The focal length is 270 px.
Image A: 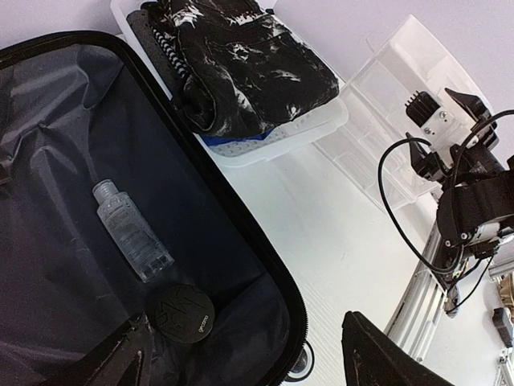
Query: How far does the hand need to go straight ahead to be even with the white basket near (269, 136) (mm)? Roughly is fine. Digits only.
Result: 237
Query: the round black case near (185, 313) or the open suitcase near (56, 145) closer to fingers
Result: round black case
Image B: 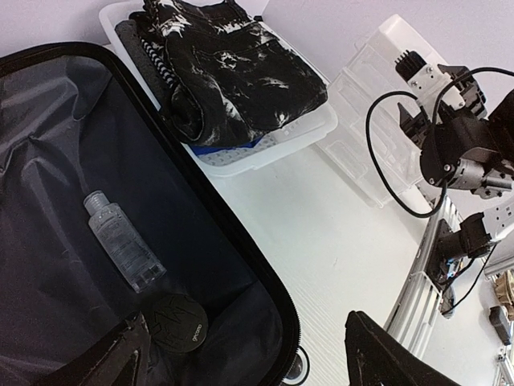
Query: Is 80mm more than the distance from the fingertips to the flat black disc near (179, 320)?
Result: Nope.
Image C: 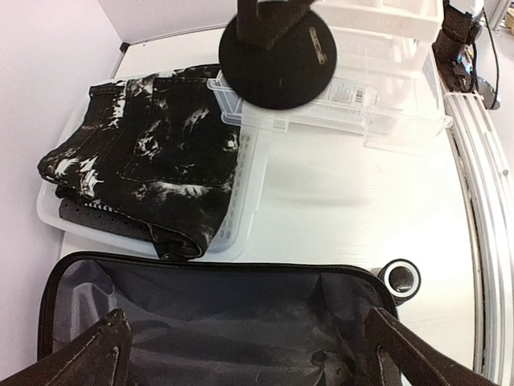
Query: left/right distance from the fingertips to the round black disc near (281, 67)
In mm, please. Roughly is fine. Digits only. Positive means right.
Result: 15
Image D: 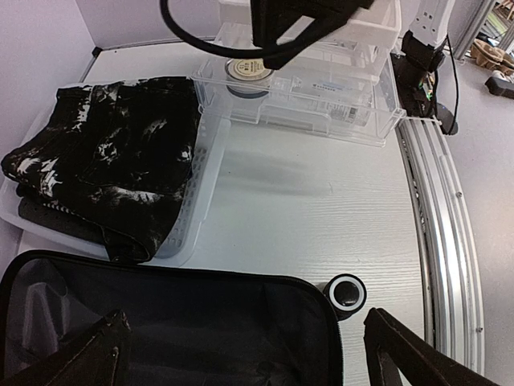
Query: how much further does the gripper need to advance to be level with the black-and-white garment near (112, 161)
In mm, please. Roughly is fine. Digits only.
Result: 239
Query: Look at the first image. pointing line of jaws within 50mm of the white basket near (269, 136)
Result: Yep.
